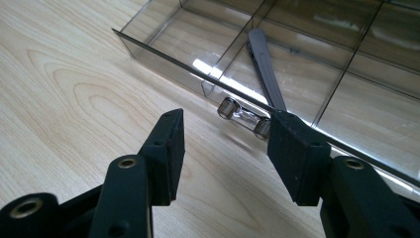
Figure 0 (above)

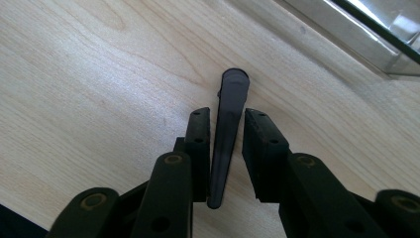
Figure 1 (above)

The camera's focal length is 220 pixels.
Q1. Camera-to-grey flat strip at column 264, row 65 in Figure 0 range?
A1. roughly 15.0 centimetres

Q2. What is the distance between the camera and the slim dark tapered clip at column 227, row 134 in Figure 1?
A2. roughly 9.4 centimetres

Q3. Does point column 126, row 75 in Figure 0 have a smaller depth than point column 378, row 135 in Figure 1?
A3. no

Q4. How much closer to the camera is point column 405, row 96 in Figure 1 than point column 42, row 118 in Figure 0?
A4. 6.1 centimetres

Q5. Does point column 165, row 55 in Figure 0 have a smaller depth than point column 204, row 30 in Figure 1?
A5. no

